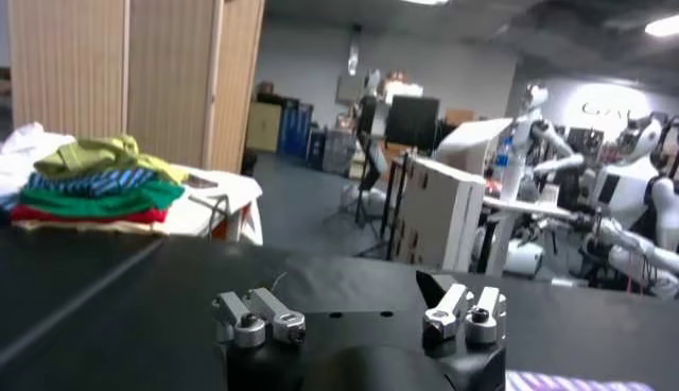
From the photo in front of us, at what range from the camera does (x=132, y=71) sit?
195.4cm

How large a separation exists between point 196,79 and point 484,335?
2.115 m

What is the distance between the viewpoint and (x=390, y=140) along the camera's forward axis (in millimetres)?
2315

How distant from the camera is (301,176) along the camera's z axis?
5.454 meters

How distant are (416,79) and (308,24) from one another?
2.267 m

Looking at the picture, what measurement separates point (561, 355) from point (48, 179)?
86.3cm

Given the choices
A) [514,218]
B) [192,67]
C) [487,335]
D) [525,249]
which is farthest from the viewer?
[525,249]

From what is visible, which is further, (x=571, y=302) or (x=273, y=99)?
(x=273, y=99)

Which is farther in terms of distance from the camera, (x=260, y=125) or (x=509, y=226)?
(x=260, y=125)

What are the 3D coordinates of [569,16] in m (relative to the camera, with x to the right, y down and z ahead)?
(3.937, -3.080, 5.919)

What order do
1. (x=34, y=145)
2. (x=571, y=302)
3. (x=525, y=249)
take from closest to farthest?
(x=571, y=302)
(x=34, y=145)
(x=525, y=249)

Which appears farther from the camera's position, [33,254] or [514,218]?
[514,218]

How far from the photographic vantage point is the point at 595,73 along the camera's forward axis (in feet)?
19.877

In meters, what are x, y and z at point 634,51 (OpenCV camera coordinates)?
(5.030, -2.463, 5.886)

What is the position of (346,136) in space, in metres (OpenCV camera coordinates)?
(0.114, -1.043, 6.088)

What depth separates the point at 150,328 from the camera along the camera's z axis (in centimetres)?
36.9

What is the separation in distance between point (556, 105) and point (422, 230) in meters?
6.103

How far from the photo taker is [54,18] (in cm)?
169.3

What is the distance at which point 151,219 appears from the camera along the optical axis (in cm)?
60.9

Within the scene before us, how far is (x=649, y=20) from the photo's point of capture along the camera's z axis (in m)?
5.637

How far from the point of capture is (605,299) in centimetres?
62.2

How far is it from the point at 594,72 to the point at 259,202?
20.404 feet

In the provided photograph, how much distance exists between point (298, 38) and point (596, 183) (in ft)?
19.524
